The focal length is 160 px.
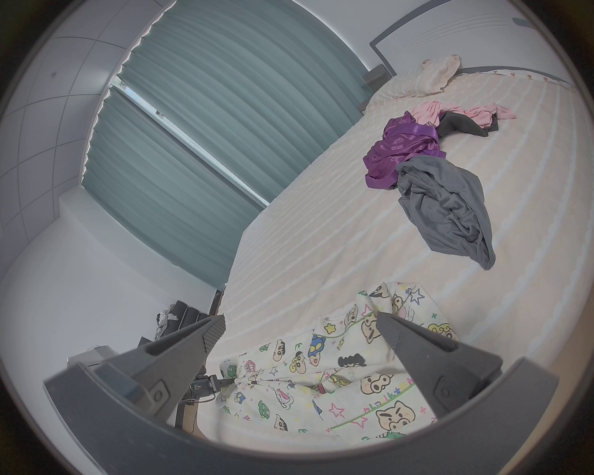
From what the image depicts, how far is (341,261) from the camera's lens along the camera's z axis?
15.07 inches

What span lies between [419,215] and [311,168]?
0.99 meters

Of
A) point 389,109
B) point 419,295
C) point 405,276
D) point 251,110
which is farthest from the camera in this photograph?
point 251,110

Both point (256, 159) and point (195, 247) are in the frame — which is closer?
point (256, 159)

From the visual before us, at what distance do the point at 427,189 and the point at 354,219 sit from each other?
0.21 metres

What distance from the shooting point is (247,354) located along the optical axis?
39.9cm

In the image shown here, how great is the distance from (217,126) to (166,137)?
575 mm

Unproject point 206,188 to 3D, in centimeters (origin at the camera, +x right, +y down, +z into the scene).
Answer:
(-97.5, -53.3, 153.8)

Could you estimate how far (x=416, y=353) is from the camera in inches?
2.04

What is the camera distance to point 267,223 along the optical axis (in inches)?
42.49

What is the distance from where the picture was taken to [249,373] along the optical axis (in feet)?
1.10

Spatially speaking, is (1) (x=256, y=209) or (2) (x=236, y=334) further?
(1) (x=256, y=209)

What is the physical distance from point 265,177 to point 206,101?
37.71 inches

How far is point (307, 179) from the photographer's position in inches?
40.00

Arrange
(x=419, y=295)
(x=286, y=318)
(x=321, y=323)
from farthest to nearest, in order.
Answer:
(x=286, y=318), (x=321, y=323), (x=419, y=295)

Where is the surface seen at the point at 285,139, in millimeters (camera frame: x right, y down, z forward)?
(-108, -946, 1390)

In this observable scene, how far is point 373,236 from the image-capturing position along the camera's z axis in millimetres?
354

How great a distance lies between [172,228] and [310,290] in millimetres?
2084

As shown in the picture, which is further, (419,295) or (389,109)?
(389,109)

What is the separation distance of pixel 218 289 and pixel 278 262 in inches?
87.46

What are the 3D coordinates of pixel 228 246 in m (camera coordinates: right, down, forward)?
(-0.891, 0.111, 1.975)

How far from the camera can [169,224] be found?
65.50 inches

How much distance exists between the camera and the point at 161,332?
1325mm
